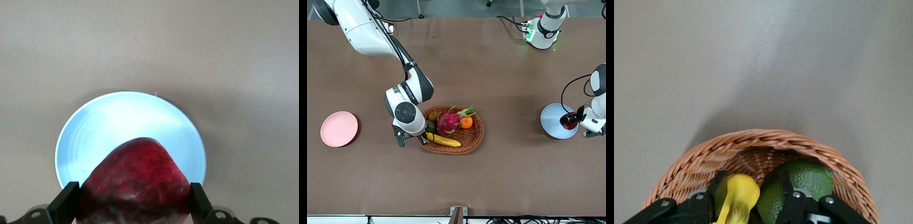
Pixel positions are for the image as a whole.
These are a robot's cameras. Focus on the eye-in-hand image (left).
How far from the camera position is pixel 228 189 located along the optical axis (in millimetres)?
302

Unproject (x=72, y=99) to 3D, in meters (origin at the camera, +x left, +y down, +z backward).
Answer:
(0.107, -0.017, -0.280)

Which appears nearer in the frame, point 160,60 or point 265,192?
point 160,60

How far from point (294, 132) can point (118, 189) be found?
0.275m

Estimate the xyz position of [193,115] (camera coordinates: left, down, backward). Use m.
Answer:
(-0.061, 0.004, -0.282)

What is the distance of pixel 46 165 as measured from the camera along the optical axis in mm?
299

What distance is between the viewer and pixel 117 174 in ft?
0.432

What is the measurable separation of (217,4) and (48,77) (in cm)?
23.8

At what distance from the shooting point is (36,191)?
0.307 metres

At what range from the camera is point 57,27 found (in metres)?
0.263

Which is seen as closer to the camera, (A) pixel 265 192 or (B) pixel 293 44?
(B) pixel 293 44

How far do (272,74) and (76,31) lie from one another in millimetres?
262

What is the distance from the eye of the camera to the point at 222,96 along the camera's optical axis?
0.277 m

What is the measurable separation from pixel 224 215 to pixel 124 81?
20.8cm

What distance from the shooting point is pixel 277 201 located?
305 mm

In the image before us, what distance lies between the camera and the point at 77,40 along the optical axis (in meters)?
0.266
